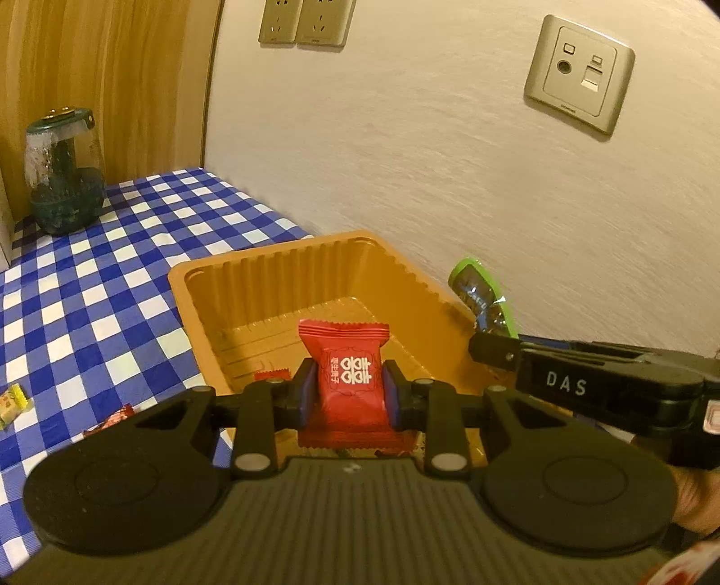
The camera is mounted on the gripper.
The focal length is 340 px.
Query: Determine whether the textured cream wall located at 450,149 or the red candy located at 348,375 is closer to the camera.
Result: the red candy
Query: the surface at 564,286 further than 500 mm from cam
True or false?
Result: false
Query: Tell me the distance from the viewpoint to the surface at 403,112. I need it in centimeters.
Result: approx. 31.2 cm
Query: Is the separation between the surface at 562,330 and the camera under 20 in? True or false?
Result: true
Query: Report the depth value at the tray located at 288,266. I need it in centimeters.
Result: approx. 30.6 cm
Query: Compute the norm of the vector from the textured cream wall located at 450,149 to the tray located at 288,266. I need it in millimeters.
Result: approx. 192 mm
